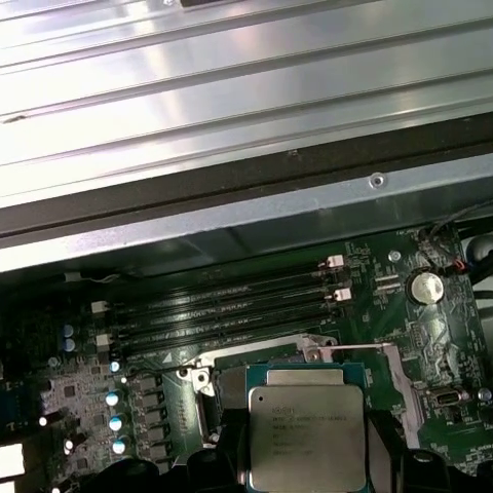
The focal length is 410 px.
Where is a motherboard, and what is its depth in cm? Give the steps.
Pixel: (127, 367)
Opposite edges: (5, 370), (485, 348)
Apparent size = √((485 − 5)² + (370 − 348)²) = 481 px
True size ≈ 29.6 cm
Depth = focal length × true size ÷ apparent size = 410 × 29.6 ÷ 481 = 25.2 cm
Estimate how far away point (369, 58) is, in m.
0.301
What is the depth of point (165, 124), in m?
0.302
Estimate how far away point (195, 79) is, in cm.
30.4
